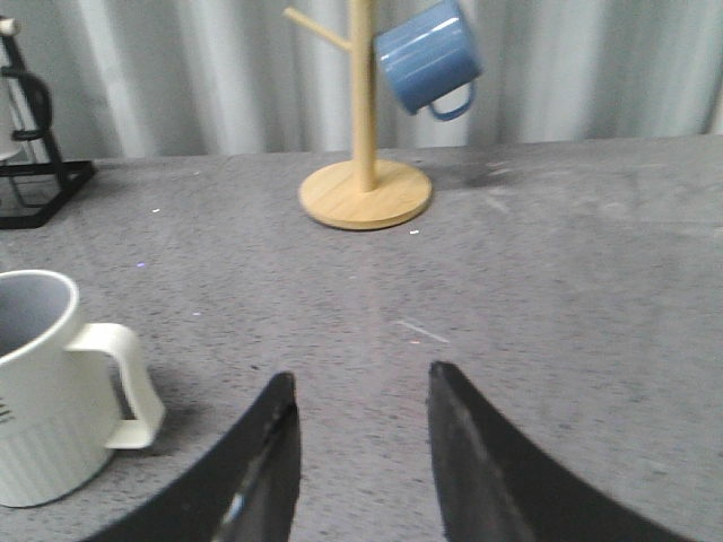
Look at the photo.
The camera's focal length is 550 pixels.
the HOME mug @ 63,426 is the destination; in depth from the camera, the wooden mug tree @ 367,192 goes closer
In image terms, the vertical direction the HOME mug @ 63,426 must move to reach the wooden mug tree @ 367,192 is up.
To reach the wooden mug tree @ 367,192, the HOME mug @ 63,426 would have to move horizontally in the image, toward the right.
